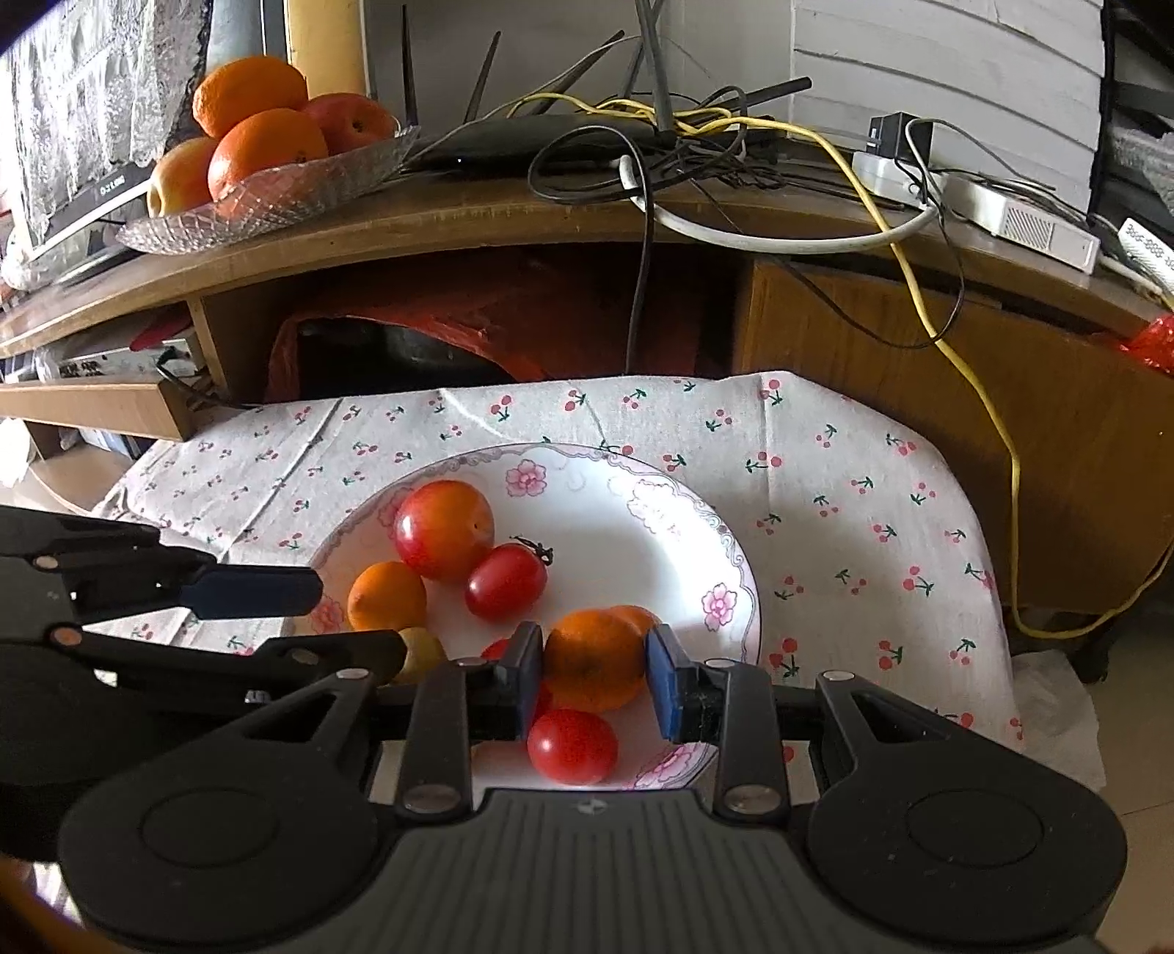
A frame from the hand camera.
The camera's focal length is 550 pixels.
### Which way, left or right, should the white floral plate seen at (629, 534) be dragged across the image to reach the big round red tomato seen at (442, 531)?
left

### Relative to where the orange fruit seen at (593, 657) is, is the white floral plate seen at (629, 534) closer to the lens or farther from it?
farther

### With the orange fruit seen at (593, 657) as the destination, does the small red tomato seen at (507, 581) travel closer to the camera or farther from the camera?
closer

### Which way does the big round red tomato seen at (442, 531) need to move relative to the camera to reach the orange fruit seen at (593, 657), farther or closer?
closer

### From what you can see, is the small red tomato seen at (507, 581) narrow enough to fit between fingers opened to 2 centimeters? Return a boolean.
false

